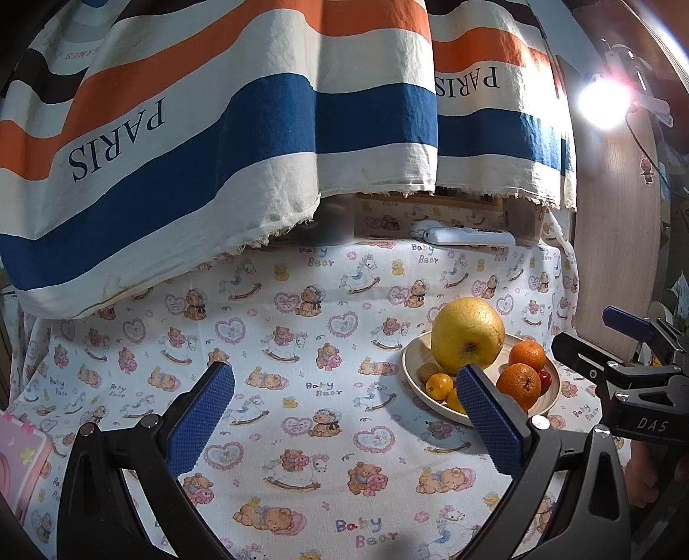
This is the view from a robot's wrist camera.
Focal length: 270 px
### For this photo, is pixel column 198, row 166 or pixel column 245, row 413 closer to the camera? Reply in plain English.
Pixel column 198, row 166 is the nearer one.

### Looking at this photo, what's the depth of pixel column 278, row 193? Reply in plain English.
About 159 millimetres.

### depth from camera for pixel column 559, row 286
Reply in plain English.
I'd estimate 390 millimetres.

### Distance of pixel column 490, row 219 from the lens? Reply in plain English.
452 millimetres.

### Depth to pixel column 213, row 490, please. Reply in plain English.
Around 137 millimetres.

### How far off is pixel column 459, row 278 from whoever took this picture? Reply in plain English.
Estimated at 332 millimetres.

